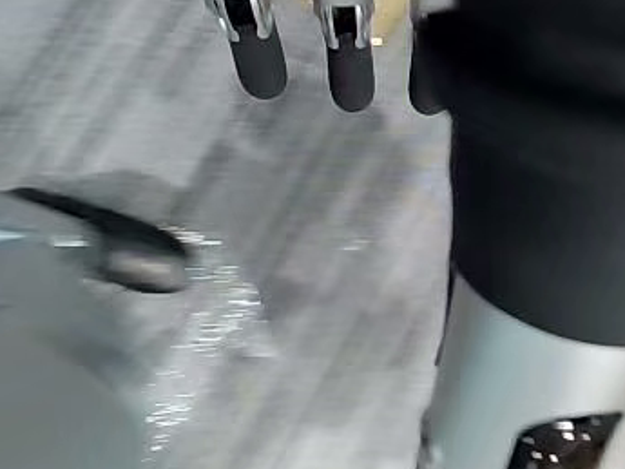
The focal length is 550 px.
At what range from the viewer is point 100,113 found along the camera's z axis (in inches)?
24.91

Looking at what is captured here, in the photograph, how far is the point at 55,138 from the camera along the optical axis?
0.633 metres

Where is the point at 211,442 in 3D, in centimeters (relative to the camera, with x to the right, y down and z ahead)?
(-11.1, 23.8, 66.0)

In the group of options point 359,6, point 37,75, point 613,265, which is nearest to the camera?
point 613,265

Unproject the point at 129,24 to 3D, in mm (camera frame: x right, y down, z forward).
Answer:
(-188, -223, 631)

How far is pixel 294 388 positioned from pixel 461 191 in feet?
2.041

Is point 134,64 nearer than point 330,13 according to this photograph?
No

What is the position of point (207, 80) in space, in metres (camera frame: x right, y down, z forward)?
(-0.110, -0.169, 0.632)

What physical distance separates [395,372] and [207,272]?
0.252 metres

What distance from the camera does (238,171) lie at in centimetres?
63.9

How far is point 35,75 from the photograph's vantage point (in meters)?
0.631

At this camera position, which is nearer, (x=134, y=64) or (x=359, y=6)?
(x=359, y=6)

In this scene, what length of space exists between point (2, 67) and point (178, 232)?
0.774ft

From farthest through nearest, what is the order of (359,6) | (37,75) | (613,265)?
(37,75) → (359,6) → (613,265)

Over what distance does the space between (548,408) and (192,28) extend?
629 mm

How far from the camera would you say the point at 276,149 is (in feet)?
2.099

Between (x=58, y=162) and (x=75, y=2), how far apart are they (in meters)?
0.167

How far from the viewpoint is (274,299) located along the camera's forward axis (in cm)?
64.9

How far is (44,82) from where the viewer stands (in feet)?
2.071

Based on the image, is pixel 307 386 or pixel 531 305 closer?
pixel 531 305

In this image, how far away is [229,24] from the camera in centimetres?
14.7

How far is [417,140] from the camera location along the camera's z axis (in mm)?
645
